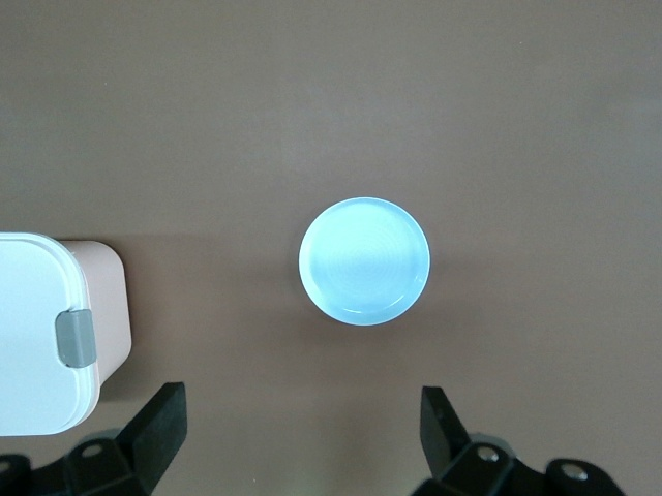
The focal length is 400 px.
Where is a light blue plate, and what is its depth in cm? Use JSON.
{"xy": [364, 260], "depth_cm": 57.9}
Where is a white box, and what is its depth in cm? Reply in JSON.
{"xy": [41, 331], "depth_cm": 43.8}
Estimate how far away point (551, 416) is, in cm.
61.3
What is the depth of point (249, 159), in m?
0.56
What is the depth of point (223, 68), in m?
0.55
